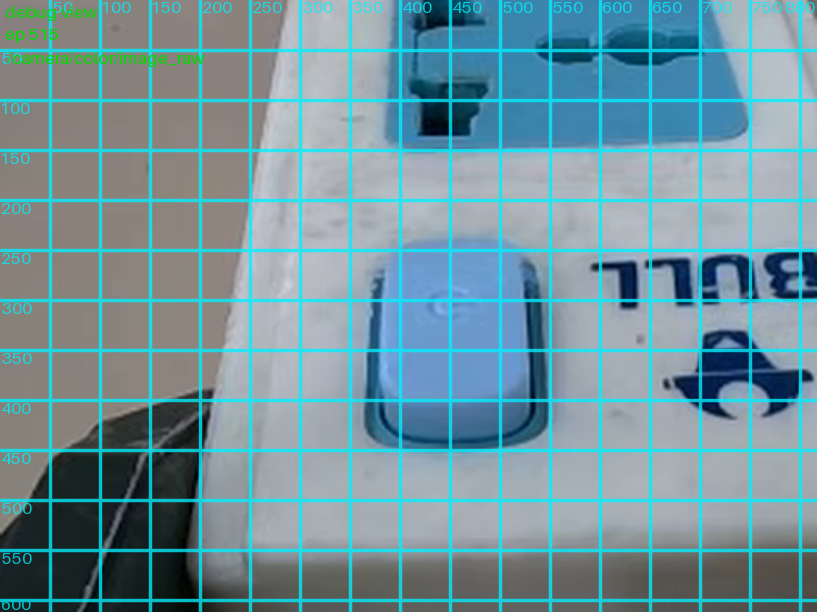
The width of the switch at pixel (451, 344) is 1.2 cm.
